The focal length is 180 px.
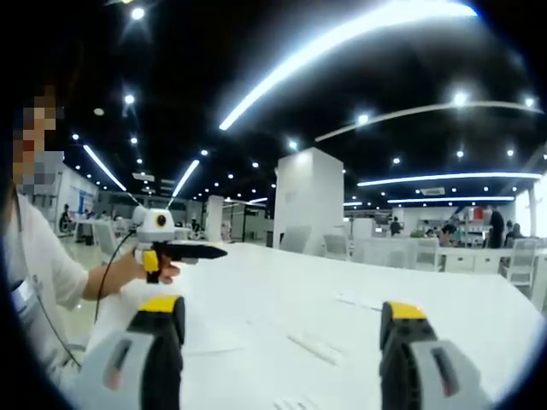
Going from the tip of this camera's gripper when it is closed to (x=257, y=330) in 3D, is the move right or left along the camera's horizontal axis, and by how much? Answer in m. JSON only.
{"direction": "left", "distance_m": 0.050}

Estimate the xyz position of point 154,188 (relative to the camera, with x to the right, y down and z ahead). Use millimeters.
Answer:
(-3823, -871, 4517)

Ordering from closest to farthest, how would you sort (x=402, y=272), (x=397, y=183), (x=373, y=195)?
(x=402, y=272), (x=397, y=183), (x=373, y=195)

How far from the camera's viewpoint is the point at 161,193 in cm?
465.2

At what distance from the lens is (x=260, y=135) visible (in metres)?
3.057

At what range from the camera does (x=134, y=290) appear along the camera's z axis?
0.313 m

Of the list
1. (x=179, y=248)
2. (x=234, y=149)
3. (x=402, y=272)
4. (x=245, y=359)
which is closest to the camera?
(x=245, y=359)

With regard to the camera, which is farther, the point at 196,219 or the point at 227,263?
the point at 196,219

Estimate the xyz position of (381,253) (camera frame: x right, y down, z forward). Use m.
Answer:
(0.689, 0.246, 1.062)

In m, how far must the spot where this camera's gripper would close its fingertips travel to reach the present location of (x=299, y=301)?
0.354

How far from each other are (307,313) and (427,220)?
6066mm

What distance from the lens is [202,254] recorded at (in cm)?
33.0

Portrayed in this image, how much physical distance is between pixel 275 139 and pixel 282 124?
18.21 inches

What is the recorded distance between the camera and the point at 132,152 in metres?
3.073

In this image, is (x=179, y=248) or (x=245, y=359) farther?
(x=179, y=248)

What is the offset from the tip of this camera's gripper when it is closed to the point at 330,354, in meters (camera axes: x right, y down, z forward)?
(0.065, 0.153, 0.078)

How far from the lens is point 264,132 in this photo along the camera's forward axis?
298.1cm

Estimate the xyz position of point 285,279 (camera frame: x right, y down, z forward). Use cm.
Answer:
(2.2, 23.7, 65.2)

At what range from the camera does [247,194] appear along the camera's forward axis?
4941 millimetres

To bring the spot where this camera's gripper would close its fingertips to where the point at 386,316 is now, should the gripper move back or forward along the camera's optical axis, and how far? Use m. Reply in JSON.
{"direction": "back", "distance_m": 0.044}

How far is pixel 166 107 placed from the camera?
6.769 ft

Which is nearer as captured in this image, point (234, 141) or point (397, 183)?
point (234, 141)

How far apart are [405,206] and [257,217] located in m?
4.836

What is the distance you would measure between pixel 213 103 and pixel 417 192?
6116 mm

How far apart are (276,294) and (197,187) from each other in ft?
17.086

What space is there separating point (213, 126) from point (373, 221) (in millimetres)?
3023

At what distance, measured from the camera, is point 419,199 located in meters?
4.579
